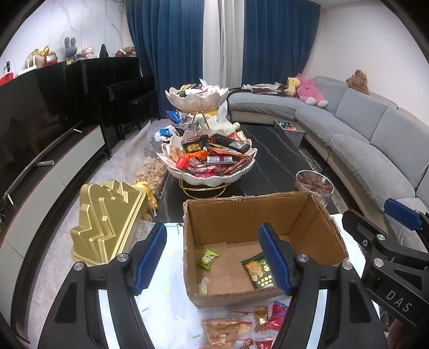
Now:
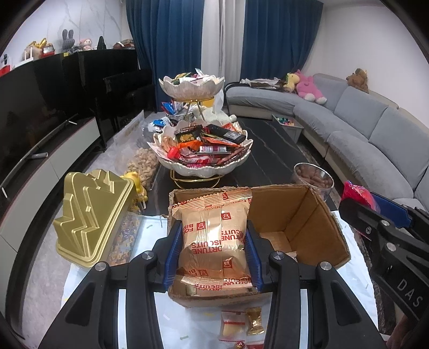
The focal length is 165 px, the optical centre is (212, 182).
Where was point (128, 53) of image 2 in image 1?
[130, 60]
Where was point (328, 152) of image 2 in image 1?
[330, 155]
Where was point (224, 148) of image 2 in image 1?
[230, 157]
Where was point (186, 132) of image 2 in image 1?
[193, 142]
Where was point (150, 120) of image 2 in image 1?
[156, 129]
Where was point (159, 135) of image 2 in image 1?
[167, 145]
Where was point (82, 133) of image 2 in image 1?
[87, 141]
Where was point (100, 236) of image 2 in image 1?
[116, 243]
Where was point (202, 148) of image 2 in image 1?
[209, 158]
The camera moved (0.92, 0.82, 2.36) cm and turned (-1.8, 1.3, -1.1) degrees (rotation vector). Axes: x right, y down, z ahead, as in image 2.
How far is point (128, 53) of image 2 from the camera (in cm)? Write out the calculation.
Same point in image 1: (130, 60)
Lens distortion: too large to triangulate
Depth by eye ≈ 155.4 cm
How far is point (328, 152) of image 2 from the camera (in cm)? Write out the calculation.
Same point in image 1: (330, 155)
Lens distortion: too large to triangulate
Depth by eye ≈ 103.9 cm
